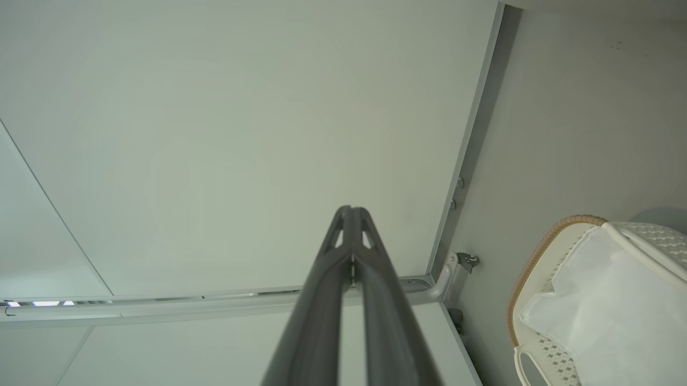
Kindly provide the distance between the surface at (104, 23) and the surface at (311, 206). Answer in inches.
24.8 inches.
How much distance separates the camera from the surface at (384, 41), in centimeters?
59.0 centimeters.
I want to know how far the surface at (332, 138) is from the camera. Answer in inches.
27.5 inches.
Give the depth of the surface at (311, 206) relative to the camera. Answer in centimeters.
80.2 centimeters.
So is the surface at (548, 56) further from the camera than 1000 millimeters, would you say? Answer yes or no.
No.
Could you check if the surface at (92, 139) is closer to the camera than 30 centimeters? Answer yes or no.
No.
